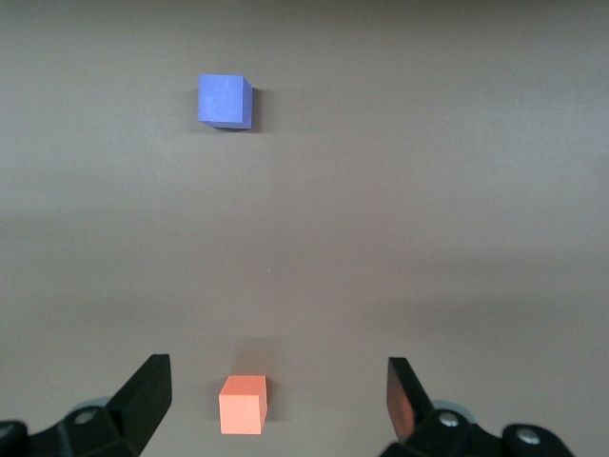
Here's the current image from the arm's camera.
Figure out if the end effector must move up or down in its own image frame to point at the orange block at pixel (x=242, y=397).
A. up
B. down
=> B
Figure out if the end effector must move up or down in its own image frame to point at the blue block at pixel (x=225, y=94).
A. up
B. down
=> A
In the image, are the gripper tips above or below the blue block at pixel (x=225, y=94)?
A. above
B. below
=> B
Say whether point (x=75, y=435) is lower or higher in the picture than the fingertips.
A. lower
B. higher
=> A
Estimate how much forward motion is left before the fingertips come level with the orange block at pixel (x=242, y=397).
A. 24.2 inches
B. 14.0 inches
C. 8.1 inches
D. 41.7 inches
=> B
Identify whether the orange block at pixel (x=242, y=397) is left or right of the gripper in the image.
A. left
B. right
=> A
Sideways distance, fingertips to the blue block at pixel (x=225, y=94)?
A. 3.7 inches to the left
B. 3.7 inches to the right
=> A
